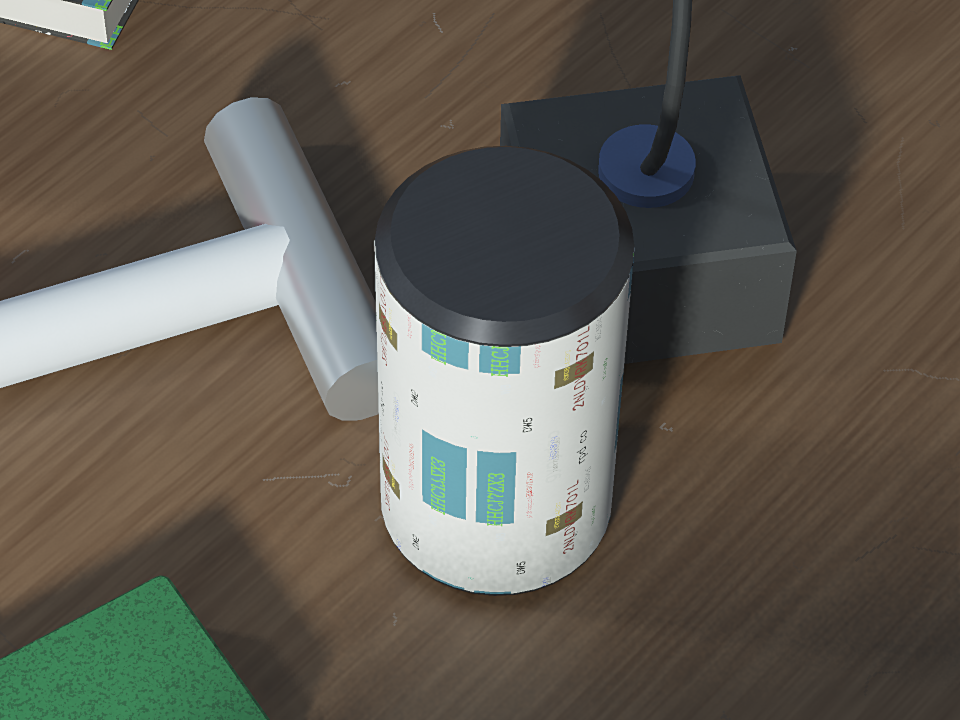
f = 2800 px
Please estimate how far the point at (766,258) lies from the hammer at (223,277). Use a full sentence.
A string stretched from the point at (766,258) to the hammer at (223,277) would measure 6.3 inches.
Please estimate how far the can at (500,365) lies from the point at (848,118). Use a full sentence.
A string stretched from the can at (500,365) to the point at (848,118) would measure 9.6 inches.
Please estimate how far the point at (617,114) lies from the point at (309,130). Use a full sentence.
A string stretched from the point at (617,114) to the point at (309,130) would measure 4.4 inches.
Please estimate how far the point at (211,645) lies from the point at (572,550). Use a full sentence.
A string stretched from the point at (211,645) to the point at (572,550) would measure 4.1 inches.
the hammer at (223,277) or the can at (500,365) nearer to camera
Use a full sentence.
In the comparison between the hammer at (223,277) and the can at (500,365), the closer to the camera is the can.
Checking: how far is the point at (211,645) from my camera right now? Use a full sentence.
In this image, the depth of the point at (211,645) is roughly 29.4 inches.
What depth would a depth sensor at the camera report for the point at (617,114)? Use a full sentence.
The point at (617,114) lies at roughly 32.9 inches from the camera.
